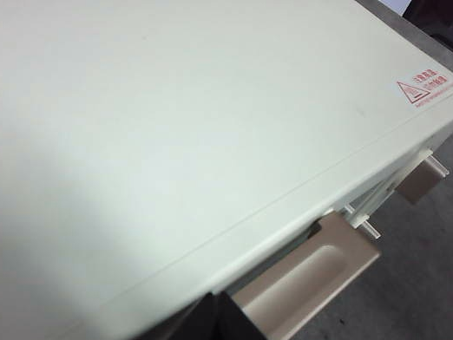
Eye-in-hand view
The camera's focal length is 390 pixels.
<question>Is the pointing axis of your fingers within 0.7 inches of the handle?</question>
<answer>no</answer>
<question>Along the gripper's pointing direction, would the handle lie beyond a 1.4 inches advance?</question>
<answer>no</answer>
